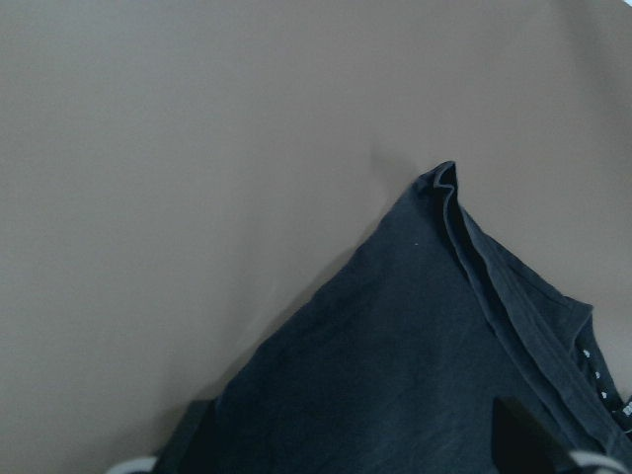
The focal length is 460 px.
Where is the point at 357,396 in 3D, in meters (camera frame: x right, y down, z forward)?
(0.024, 0.091, 0.267)

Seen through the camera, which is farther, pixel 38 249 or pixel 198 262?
pixel 198 262

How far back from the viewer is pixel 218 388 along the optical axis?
240 millimetres

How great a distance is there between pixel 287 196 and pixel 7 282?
158mm

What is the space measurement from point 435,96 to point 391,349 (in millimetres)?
214

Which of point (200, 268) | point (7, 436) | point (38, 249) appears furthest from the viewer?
point (200, 268)

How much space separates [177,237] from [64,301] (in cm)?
6.4

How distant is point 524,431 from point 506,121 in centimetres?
36.0

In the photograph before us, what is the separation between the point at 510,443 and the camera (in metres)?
0.128

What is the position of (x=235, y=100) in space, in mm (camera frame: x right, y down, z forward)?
(-53, -90, 298)

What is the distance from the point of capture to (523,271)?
368mm

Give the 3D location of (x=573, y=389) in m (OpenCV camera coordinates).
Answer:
(0.194, 0.114, 0.347)

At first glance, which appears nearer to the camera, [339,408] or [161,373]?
[161,373]

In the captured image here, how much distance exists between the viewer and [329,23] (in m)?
0.352

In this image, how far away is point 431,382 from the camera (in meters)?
0.291

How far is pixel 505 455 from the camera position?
5.16 inches

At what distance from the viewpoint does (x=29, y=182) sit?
22.7cm

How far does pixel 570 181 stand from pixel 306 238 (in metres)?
0.306

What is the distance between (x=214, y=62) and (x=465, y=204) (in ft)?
0.693

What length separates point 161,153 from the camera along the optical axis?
0.266 metres

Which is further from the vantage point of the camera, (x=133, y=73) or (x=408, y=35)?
(x=408, y=35)

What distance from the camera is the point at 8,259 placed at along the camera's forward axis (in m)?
0.215

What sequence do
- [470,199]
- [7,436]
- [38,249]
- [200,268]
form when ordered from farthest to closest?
[470,199] > [200,268] > [38,249] > [7,436]
